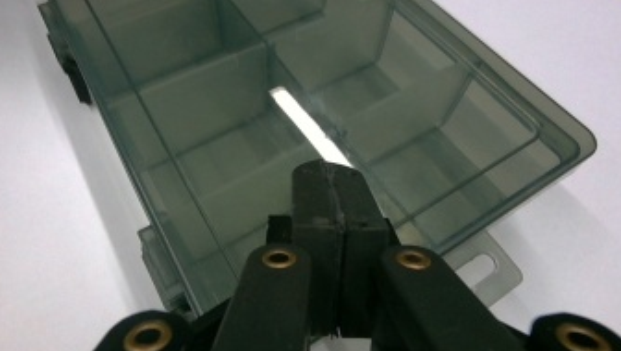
[request] Report the depth difference of the spot at <549, 266> with respect to the spot at <446, 300>. Answer in centimetres. Use a full sentence.
[reply] Behind the spot at <446, 300>, at a greater camera distance, sits the spot at <549, 266>, by 9.7 cm.
[request] If I'm looking through this camera, how far away is the spot at <248, 272>, in centimetres? Use a full sentence.
[reply] The spot at <248, 272> lies at roughly 6.7 cm from the camera.
[request] How far off is the spot at <496, 207> from whoever took this picture, in centimetres? Use a full sentence.
[reply] From where the picture was taken, the spot at <496, 207> is about 12.3 cm away.
[request] Where along the depth axis is the spot at <450, 294>, counting from the camera, in centimetres? Use a full sentence.
[reply] The spot at <450, 294> is at a depth of 6.4 cm.
